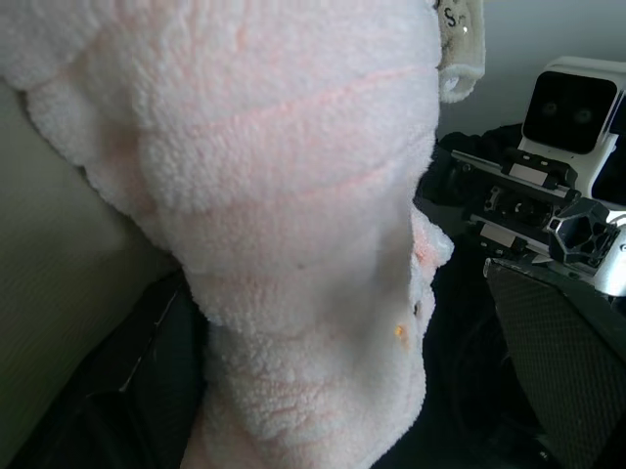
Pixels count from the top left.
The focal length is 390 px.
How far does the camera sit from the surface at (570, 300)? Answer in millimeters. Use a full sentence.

Relative to the camera, the surface at (570, 300) sits at a depth of 72 mm.

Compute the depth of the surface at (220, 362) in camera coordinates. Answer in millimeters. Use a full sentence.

From where the picture was taken, the surface at (220, 362) is about 78 mm away.

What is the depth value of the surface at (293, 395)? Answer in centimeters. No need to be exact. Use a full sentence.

The distance from the camera to the surface at (293, 395) is 8 cm.

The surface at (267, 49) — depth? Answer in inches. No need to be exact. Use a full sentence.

From where the picture was taken, the surface at (267, 49) is about 2 in away.

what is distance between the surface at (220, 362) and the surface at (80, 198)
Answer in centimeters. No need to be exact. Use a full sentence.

The direct distance between the surface at (220, 362) and the surface at (80, 198) works out to 4 cm.

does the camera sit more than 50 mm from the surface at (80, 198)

yes

